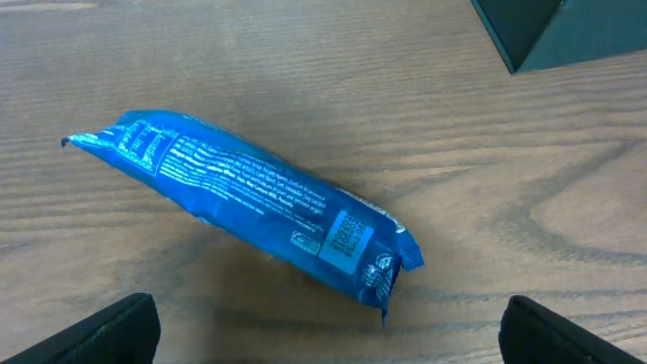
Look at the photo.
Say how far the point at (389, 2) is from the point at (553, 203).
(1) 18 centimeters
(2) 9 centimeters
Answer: 1
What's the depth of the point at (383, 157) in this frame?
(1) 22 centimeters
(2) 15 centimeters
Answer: 1
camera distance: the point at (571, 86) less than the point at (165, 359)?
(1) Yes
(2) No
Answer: 2
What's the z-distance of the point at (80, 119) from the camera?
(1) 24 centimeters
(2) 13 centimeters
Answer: 1
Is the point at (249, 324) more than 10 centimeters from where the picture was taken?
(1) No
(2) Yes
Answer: 2
